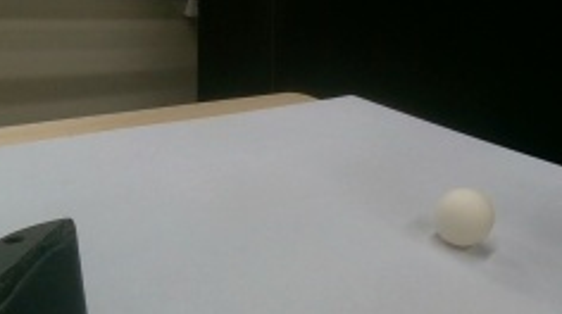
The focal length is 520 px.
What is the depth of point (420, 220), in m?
0.389
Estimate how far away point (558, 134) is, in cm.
85.0
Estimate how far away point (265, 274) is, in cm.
29.9
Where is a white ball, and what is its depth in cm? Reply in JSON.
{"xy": [463, 212], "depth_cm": 34.0}
